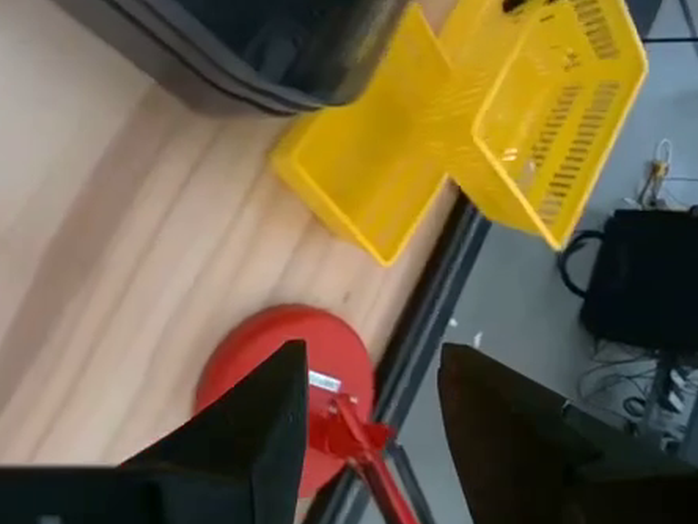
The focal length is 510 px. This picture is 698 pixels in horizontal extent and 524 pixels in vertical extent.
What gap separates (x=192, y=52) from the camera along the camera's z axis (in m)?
0.242

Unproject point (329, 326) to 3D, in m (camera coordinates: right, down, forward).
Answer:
(-0.015, 0.048, 0.377)

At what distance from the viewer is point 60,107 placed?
272mm

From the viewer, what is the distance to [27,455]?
279mm

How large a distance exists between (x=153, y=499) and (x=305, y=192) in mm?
321

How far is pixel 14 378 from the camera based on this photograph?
27.1cm

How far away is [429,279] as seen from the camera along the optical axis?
1.524ft

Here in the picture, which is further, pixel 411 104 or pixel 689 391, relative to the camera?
pixel 689 391

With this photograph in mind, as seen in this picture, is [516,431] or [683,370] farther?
[683,370]

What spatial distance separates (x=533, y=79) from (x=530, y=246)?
69.72 inches

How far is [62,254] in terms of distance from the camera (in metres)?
0.280

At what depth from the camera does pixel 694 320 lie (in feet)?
6.669

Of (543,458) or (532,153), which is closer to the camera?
(543,458)

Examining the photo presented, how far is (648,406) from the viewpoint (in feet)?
8.246

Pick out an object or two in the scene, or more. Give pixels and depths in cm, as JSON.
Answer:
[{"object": "yellow basket", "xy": [555, 107], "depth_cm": 38.6}]

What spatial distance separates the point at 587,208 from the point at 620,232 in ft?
0.578

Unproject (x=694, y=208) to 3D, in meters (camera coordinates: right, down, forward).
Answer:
(1.520, -0.236, 2.287)

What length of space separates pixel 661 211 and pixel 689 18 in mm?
1340
